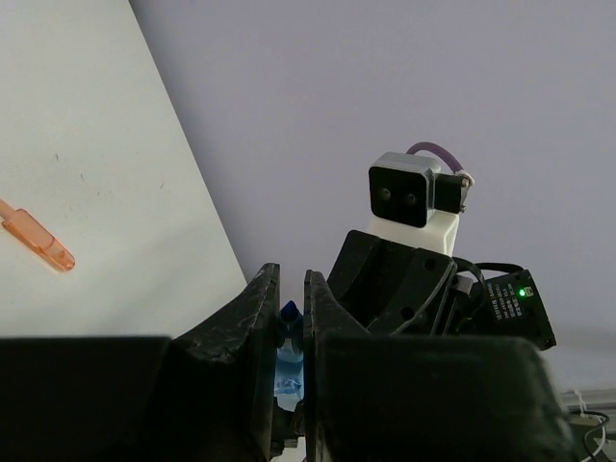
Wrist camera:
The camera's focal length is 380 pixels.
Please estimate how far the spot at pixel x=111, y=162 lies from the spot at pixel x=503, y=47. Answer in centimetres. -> Close to 62.2 cm.
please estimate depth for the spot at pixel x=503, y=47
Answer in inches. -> Maybe 22.9 in.
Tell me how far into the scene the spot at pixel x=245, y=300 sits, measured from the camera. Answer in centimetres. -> I'd estimate 10.6 cm.
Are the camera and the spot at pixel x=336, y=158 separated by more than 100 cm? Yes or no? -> no
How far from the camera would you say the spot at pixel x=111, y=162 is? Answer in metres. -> 0.550 m.
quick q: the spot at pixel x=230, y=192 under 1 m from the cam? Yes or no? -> yes
